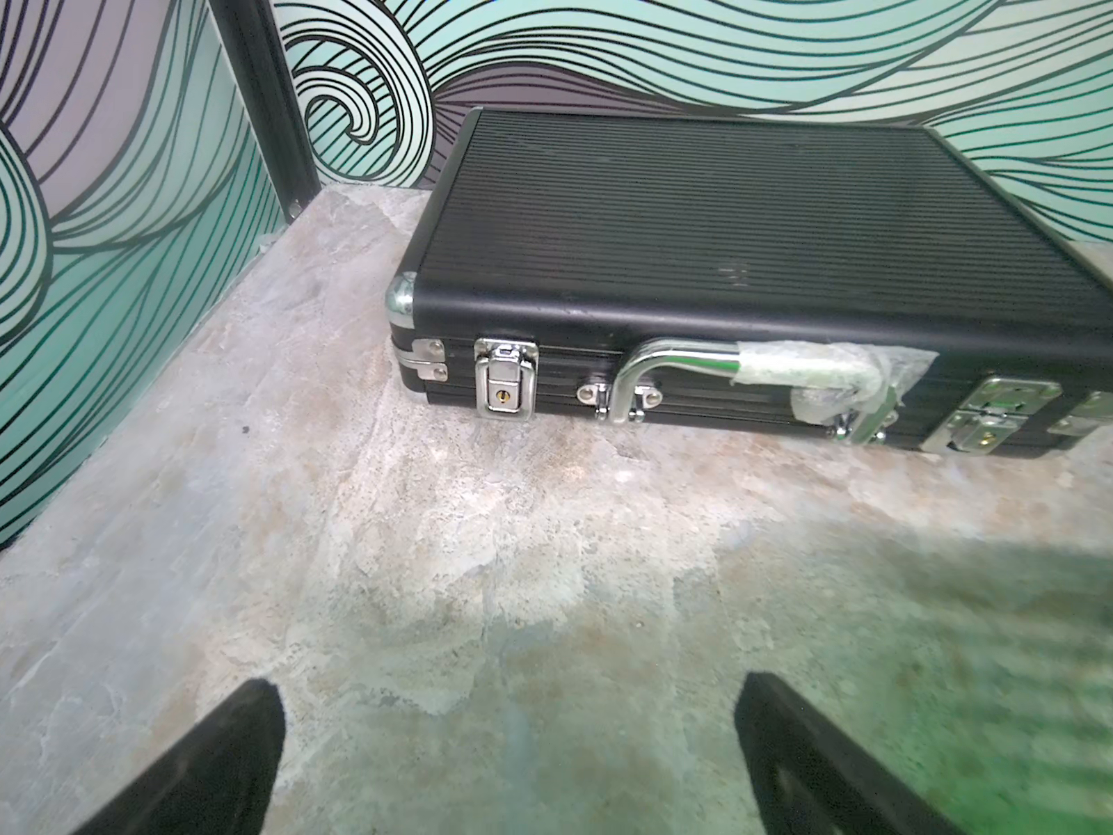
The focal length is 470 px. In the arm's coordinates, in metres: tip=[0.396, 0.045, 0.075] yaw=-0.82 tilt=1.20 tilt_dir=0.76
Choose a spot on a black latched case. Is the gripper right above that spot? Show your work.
Black latched case: pixel (752, 239)
Where the gripper would land: (513, 752)
Error right in the picture ≈ 0.111 m
Error up in the picture ≈ 0.177 m
Picture right, in the arm's axes = (cos(yaw), sin(yaw)) = (cos(-0.82), sin(-0.82)) = (0.682, -0.731)
Picture up, in the arm's axes = (-sin(yaw), cos(yaw)) = (0.731, 0.682)
Move = error right × picture right + error up × picture up = 0.111 × (0.682, -0.731) + 0.177 × (0.731, 0.682) = (0.205, 0.040) m
Target = tip + move = (0.396, 0.045) + (0.205, 0.040) = (0.601, 0.085) m
Length of the move = √(0.205² + 0.040²) = 0.209 m
Lined up (within 0.02 m)? 0.209 ≥ 0.02, so no
